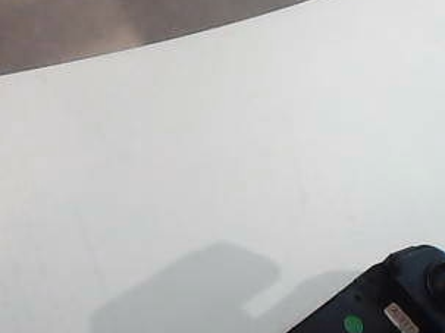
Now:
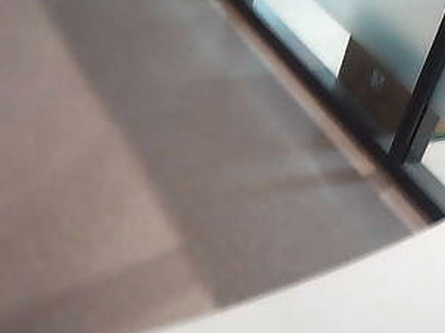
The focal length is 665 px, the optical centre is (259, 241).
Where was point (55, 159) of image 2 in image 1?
out of view
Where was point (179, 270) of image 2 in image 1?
[105, 6]
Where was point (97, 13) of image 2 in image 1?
out of view
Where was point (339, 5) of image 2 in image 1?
out of view
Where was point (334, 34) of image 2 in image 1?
out of view
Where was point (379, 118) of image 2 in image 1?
out of view
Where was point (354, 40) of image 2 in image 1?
out of view
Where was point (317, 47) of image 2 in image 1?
out of view
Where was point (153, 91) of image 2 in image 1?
out of view
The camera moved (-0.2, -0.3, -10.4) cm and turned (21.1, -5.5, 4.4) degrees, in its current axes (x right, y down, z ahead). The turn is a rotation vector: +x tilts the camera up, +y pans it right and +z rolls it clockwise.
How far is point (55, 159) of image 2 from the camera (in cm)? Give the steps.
In image 1: out of view, so can't triangulate
Depth ≈ 169.3 cm
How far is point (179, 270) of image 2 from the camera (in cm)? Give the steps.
In image 1: (105, 6)
Lens distortion: small
Without the rotation = (105, 6) rotated by (-21.1, 5.5, -4.4) degrees = (171, 271)
Parallax in x = 171 - 179 = -8 px, too small to triangulate
Depth ≈ 150.4 cm
